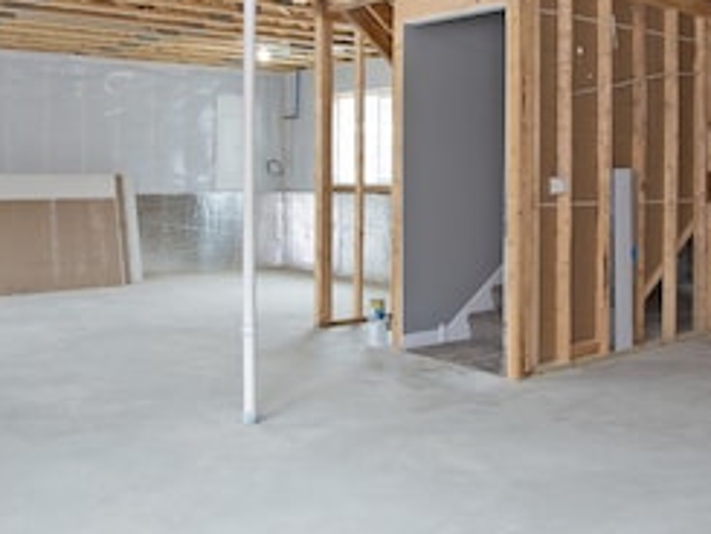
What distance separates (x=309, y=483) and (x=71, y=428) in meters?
1.43

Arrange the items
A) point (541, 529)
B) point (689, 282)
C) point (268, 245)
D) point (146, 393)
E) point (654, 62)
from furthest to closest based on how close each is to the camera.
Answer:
point (268, 245)
point (689, 282)
point (654, 62)
point (146, 393)
point (541, 529)

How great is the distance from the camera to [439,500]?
358 centimetres

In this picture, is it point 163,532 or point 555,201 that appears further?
point 555,201

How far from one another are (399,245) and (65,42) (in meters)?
5.12

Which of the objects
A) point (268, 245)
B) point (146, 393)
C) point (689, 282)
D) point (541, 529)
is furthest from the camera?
point (268, 245)

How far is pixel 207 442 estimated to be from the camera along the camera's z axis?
14.1ft

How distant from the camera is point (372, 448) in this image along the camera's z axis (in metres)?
4.20

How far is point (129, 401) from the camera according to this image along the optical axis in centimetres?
506

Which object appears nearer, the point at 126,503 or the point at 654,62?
the point at 126,503

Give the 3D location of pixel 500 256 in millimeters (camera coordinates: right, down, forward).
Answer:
(1099, -93, 6965)

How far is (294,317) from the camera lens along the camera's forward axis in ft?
25.3

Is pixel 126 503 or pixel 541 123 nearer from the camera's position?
pixel 126 503

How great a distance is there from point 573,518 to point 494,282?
3.64 meters

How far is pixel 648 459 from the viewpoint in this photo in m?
4.03

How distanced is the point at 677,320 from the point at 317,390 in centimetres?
331

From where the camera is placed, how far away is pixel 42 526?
338cm

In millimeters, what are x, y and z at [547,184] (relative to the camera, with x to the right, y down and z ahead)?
(1206, -529, 5737)

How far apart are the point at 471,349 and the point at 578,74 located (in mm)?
1983

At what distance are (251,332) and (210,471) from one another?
855mm

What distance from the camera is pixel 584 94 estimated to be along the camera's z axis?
5926mm

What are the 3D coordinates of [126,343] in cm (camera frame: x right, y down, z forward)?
(-161, 52, 666)

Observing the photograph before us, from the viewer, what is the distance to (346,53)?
1017 centimetres
